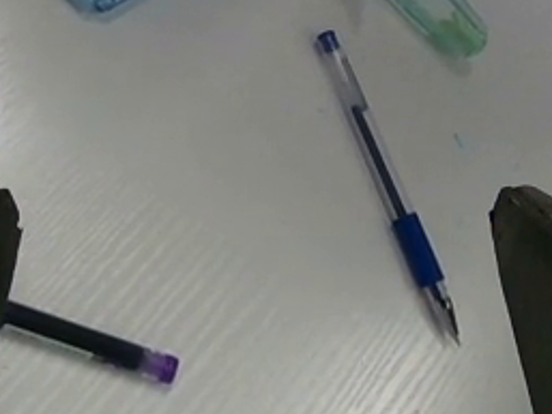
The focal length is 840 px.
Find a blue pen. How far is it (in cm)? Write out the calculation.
Position in the image: (404, 222)
Edges: (324, 33), (455, 339)
Size in the image = sqrt((455 - 324)**2 + (339 - 33)**2) = 333 px
Actual size ~ 13.6 cm
Depth = focal length * actual size / size in the image = 840 * 13.6 / 333 = 34.3 cm
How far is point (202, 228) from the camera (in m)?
0.309
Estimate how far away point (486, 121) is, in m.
0.382
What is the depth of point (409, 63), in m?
0.376
